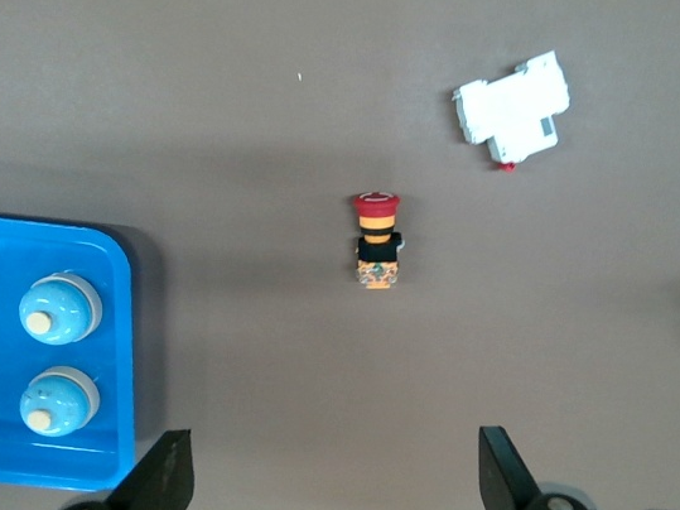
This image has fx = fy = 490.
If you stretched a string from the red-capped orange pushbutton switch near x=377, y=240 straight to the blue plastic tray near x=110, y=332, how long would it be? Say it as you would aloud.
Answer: two hundred sixty-eight millimetres
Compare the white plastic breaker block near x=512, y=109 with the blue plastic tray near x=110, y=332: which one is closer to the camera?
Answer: the white plastic breaker block
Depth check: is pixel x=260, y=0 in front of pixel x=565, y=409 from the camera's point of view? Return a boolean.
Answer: true
